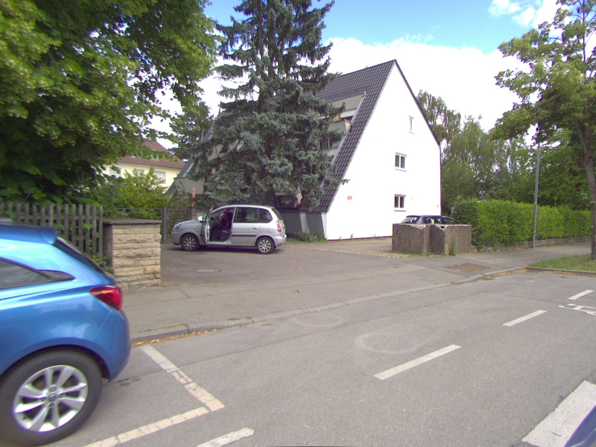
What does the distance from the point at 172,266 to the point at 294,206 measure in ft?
37.2

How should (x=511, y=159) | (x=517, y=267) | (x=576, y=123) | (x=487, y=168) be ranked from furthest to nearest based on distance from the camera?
(x=511, y=159) > (x=487, y=168) > (x=576, y=123) > (x=517, y=267)

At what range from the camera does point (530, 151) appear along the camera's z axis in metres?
34.4

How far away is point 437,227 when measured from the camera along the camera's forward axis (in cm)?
1354

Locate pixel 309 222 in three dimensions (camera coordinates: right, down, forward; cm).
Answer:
(65, -2, 2024)

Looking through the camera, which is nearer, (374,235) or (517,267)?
(517,267)

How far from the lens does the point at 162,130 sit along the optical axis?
850 centimetres

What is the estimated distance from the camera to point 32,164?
20.1ft

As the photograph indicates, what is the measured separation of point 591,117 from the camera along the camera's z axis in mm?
13563

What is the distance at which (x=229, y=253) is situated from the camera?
39.7 feet

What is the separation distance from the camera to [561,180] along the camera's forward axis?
2850cm

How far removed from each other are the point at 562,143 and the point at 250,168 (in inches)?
1029

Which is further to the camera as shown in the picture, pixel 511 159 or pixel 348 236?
pixel 511 159

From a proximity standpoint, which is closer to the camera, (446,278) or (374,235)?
(446,278)

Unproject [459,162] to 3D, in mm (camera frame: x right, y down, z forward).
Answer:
(14806, -5403, 33394)

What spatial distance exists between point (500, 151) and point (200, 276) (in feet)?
113

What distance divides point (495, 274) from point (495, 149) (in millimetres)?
28012

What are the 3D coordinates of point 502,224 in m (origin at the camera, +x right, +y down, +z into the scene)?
(8.86, 0.03, 15.69)

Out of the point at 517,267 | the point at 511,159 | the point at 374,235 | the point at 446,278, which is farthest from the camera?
the point at 511,159

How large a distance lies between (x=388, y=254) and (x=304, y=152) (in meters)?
5.70

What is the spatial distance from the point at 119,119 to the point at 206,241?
656 cm

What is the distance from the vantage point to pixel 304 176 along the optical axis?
15.6m

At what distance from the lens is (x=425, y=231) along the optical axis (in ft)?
43.5
